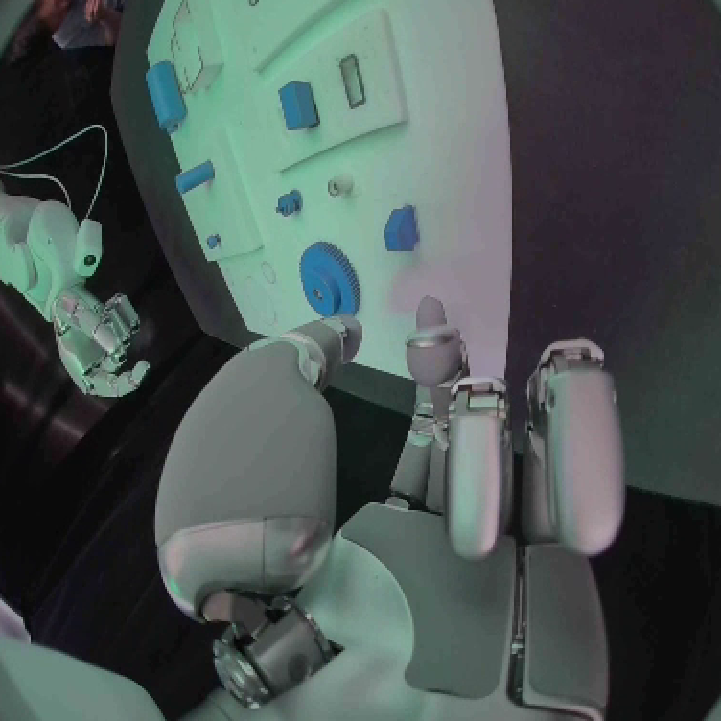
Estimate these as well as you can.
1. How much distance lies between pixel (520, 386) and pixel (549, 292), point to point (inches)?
2.7 inches.
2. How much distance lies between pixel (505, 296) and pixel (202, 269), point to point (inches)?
18.4 inches.
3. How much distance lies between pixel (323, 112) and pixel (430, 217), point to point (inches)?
3.4 inches.
